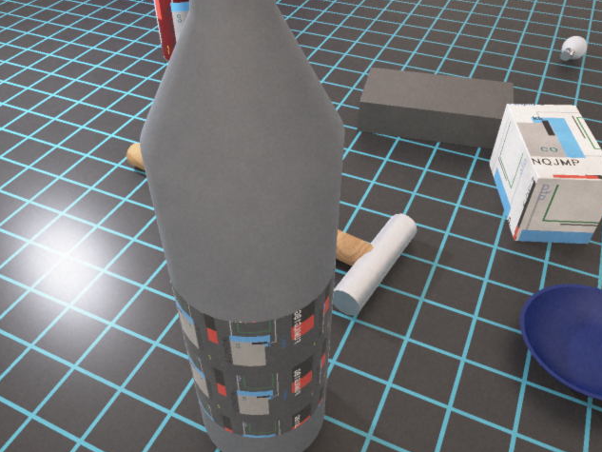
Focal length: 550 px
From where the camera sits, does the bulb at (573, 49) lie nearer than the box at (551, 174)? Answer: No.
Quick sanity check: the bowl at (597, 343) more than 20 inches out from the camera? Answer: No.
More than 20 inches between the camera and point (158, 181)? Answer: No.
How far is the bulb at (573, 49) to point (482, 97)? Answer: 9.2 inches.
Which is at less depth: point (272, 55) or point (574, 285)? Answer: Point (272, 55).
